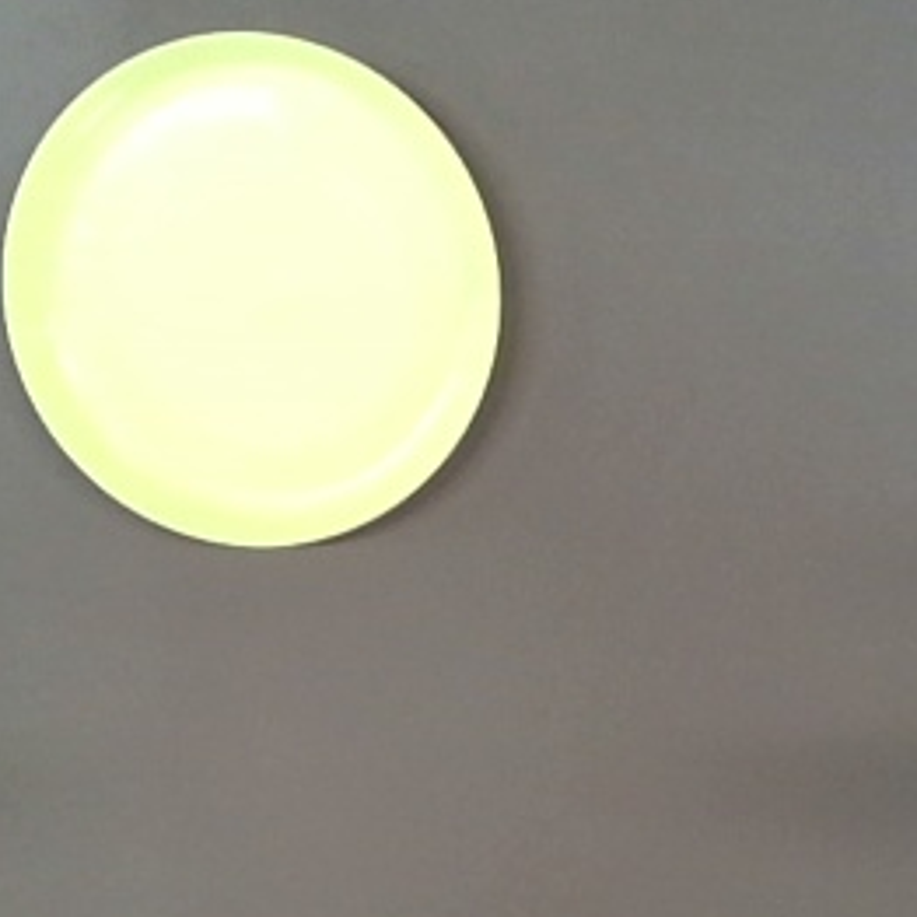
Question: I'd like the distance from the camera to the yellow plate. Roughly is fine.
Answer: As far as I can tell, the yellow plate is 508 mm from the camera.

Question: For my lab report, what is the width of the yellow plate? Roughly is fine.
Answer: The width of the yellow plate is 184 mm.

